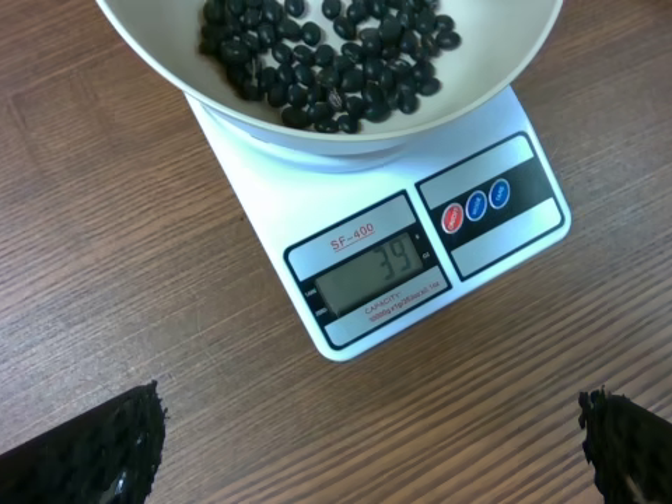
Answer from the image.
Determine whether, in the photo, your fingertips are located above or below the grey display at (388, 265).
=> below
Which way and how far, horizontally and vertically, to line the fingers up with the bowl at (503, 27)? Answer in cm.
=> 4.9 cm to the right and 7.4 cm up
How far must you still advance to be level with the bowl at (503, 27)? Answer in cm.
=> ~13.7 cm
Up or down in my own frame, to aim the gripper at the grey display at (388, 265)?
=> down
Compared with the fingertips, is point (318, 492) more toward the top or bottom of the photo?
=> bottom
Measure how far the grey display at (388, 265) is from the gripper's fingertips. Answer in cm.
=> ~13.3 cm
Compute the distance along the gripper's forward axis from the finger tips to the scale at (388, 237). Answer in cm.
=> ~13.5 cm
